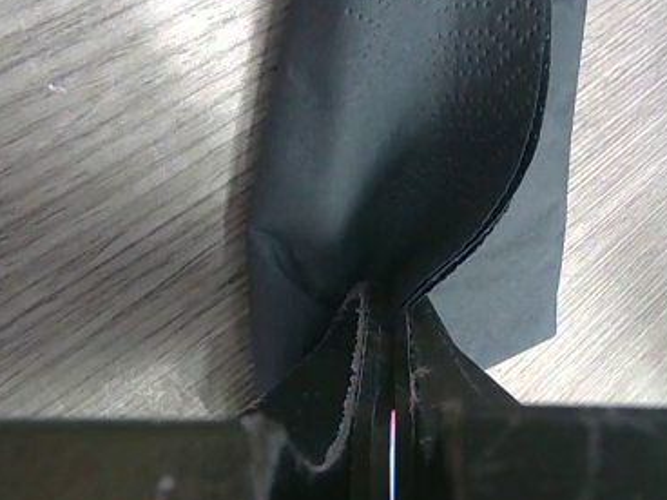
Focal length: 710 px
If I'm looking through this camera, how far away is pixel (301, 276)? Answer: Its depth is about 0.130 metres.
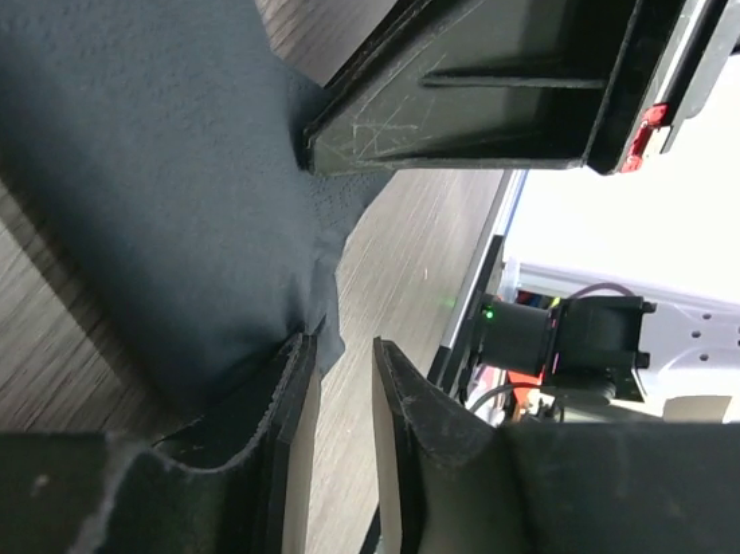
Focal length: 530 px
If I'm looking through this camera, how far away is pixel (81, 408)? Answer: Its depth is about 0.094 metres.
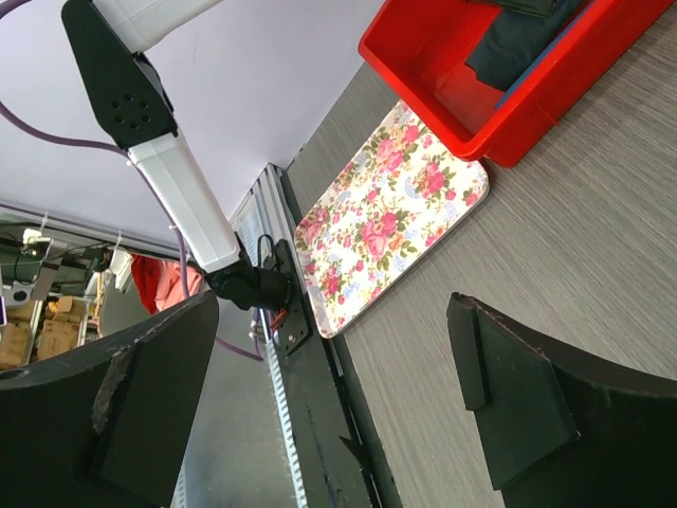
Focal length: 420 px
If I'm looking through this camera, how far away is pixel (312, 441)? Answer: Its depth is about 0.534 metres.
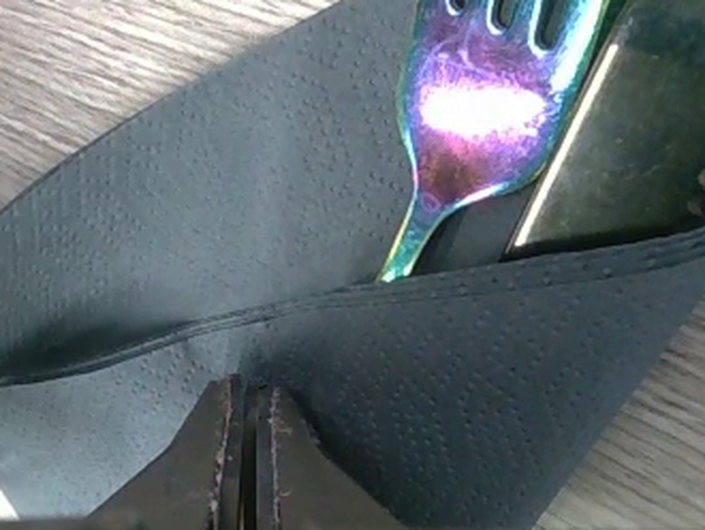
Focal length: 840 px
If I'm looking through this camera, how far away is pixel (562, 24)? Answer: Its depth is about 0.097 metres.
